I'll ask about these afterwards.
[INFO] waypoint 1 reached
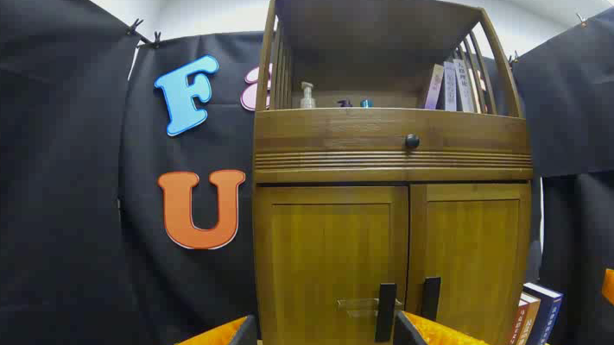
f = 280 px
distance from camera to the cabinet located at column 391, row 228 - 17.3 inches
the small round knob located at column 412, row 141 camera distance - 17.1 inches
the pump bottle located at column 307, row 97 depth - 31.0 inches
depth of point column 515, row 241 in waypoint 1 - 15.8 inches
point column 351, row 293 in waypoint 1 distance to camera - 17.1 inches
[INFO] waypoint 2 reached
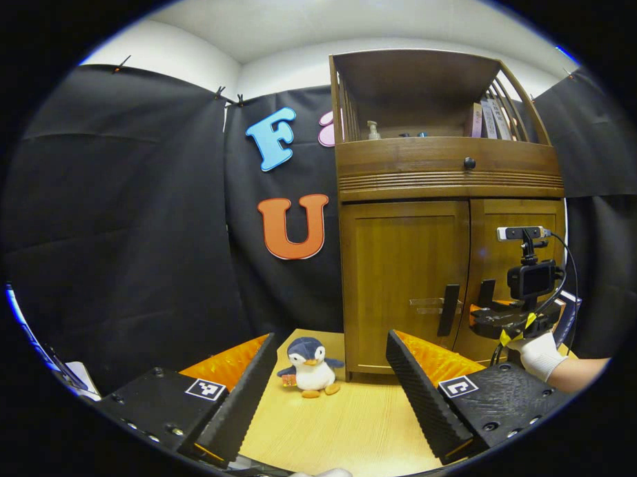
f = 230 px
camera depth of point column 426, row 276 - 16.0 inches
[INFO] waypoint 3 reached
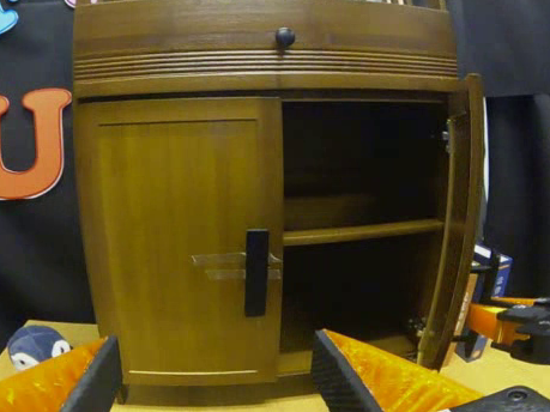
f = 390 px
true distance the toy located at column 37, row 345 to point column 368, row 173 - 29.3 inches
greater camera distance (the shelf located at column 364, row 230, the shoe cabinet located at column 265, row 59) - the shelf
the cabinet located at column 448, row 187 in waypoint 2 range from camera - 14.3 inches
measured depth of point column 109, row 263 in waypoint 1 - 26.7 inches
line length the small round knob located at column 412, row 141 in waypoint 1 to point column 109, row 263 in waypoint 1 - 36.8 inches
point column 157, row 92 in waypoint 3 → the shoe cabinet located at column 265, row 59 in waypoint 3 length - 5.6 inches
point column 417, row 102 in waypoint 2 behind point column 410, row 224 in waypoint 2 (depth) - 8.5 inches
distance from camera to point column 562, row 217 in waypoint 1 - 30.4 inches
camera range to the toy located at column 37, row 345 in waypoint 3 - 17.0 inches
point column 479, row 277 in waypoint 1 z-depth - 16.0 inches
